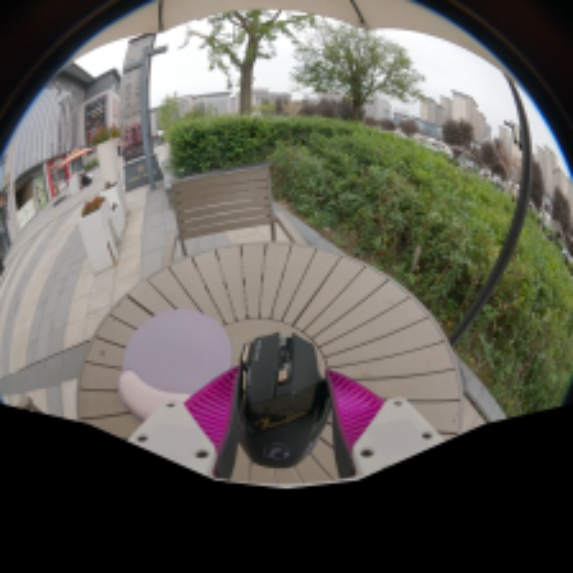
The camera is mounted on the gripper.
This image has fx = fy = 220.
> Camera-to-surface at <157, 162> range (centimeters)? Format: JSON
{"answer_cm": 380}
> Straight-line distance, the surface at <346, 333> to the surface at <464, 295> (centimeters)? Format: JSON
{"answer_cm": 134}
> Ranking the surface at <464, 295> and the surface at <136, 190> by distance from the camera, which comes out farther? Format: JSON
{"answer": "surface at <136, 190>"}
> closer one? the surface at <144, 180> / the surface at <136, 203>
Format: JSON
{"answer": "surface at <136, 203>"}
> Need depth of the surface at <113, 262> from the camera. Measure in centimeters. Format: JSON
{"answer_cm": 184}
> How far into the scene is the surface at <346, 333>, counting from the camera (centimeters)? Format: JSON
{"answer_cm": 42}
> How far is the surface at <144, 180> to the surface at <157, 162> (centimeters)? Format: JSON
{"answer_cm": 54}
